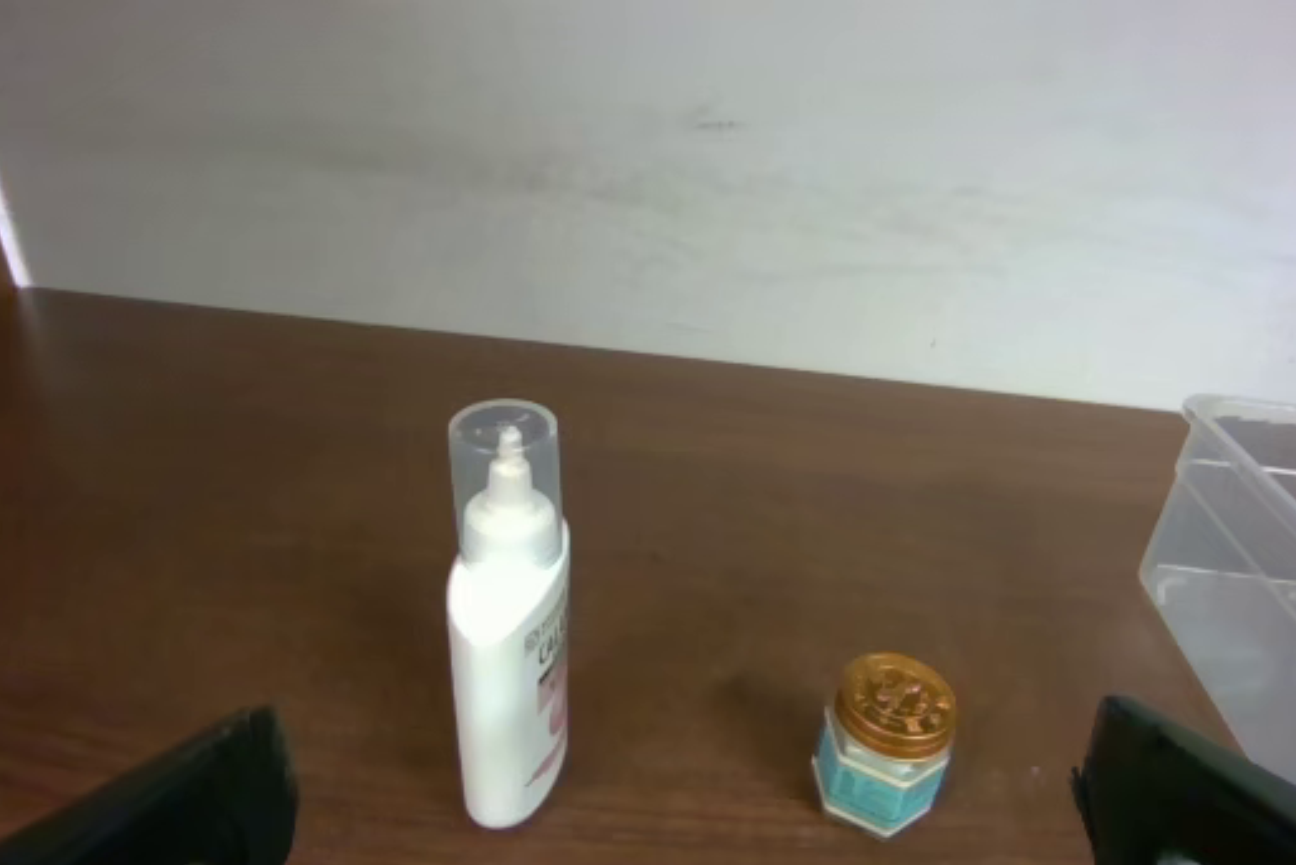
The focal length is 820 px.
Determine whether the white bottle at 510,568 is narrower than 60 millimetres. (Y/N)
Y
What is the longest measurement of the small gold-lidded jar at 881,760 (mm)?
around 60 millimetres
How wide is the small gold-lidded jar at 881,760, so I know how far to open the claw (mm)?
around 41 millimetres
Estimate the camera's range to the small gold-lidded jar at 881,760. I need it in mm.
around 263 millimetres
